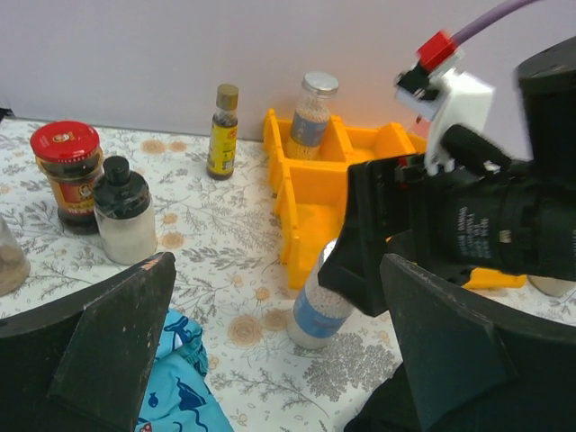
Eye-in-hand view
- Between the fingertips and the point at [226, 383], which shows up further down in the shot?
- the point at [226, 383]
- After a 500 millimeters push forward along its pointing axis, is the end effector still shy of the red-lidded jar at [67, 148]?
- no
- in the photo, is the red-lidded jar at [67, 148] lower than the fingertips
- no
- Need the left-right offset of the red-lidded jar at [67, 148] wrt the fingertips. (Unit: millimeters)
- left: 226 millimeters
